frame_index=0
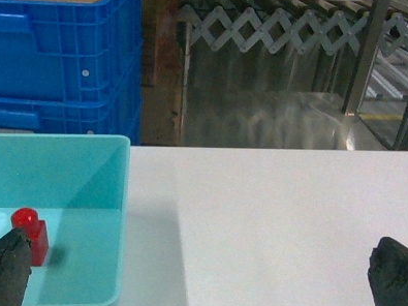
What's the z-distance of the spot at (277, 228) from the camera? The depth at the spot at (277, 228) is 52.1 centimeters.
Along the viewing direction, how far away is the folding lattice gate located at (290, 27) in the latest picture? The camera is separated from the folding lattice gate located at (290, 27) in the latest picture by 154.6 centimeters.
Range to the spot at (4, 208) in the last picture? The camera sees the spot at (4, 208) in the last picture at a depth of 48.5 centimeters.
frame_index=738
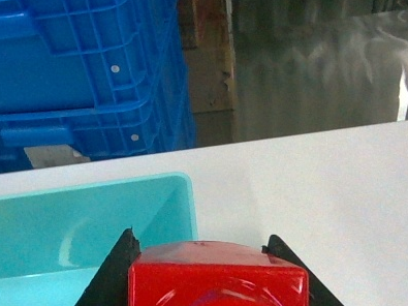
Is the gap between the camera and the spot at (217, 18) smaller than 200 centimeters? yes
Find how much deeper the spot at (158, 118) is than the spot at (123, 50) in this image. Seen from the camera, the spot at (158, 118) lies further off than the spot at (123, 50) by about 12.8 centimeters.
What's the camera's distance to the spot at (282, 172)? As far as I can tell, the spot at (282, 172) is 48.9 centimeters from the camera.
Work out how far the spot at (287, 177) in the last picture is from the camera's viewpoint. Measured from the camera, the spot at (287, 177) in the last picture is 48.2 centimeters away.
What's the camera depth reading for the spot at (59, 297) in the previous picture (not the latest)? The distance between the lens and the spot at (59, 297) in the previous picture (not the latest) is 38.7 centimeters.
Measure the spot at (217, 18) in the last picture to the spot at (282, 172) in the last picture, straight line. The spot at (282, 172) in the last picture lies at a distance from the spot at (217, 18) in the last picture of about 66.8 centimeters.
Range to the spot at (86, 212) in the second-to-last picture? Looking through the camera, the spot at (86, 212) in the second-to-last picture is about 49.5 centimeters away.
